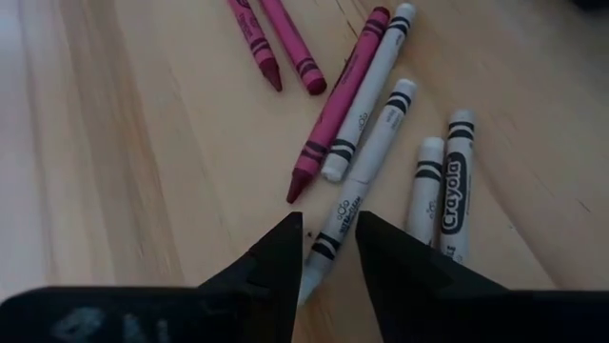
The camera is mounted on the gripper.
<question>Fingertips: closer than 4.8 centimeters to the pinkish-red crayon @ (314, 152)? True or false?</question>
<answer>true</answer>
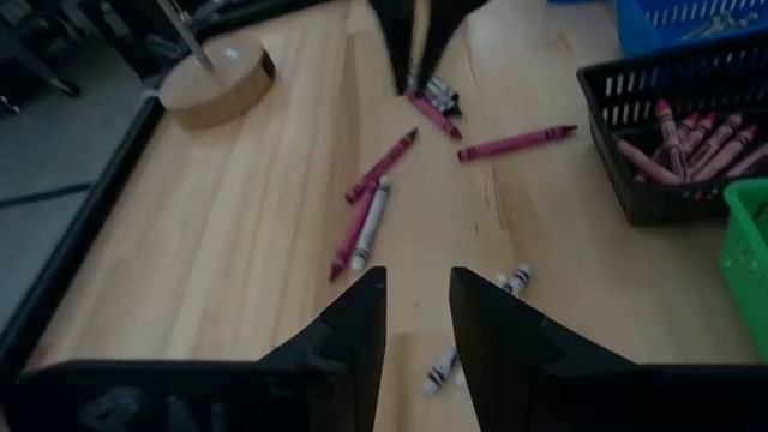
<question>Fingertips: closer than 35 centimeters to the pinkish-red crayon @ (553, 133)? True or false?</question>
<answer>true</answer>
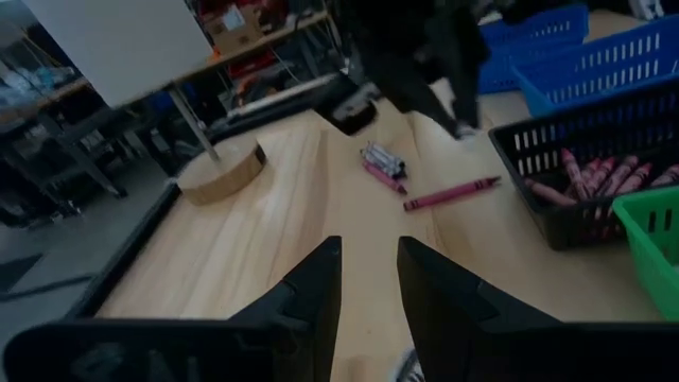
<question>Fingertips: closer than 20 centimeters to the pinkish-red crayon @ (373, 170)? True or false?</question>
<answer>false</answer>
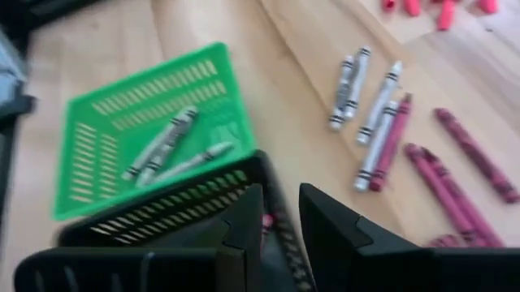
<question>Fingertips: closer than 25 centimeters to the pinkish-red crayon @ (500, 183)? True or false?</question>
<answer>true</answer>
